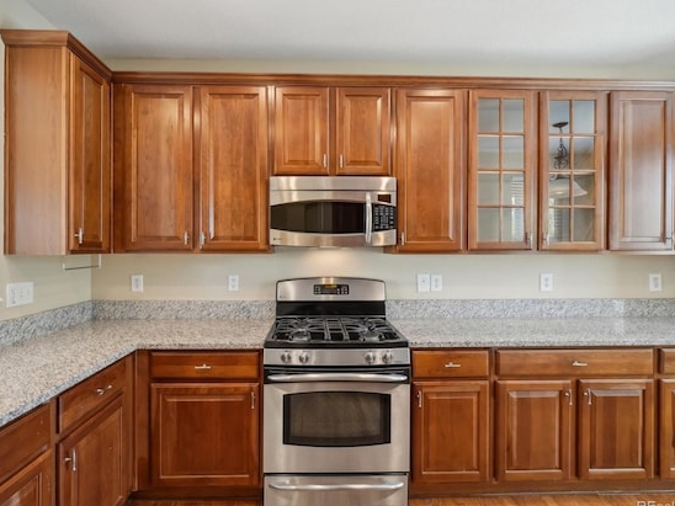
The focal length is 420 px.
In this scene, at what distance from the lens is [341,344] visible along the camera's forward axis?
2.17 m

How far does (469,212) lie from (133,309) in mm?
2257

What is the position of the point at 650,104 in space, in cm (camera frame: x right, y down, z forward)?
(193, -92, 268)

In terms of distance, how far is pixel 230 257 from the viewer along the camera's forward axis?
283cm

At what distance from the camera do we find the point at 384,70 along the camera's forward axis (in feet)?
9.37

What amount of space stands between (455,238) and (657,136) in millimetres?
1414

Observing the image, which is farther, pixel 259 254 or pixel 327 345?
pixel 259 254

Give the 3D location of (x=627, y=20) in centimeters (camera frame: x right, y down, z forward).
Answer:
(158, -127, 236)

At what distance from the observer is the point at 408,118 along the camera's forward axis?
258 cm

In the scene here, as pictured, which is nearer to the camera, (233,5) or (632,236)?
(233,5)

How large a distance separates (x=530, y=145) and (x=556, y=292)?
105 cm

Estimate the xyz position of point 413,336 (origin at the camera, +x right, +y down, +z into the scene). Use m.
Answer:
(0.42, 0.46, 2.34)

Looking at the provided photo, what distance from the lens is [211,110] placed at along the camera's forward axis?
2.51 meters

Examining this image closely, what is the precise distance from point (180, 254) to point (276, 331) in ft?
2.62

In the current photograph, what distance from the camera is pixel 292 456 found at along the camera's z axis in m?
2.15

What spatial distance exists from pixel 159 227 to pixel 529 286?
247 centimetres

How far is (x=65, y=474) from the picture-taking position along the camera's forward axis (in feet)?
5.06

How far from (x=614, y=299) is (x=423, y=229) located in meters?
1.52

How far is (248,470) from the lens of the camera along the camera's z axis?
219cm

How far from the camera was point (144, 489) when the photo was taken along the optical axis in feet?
7.17
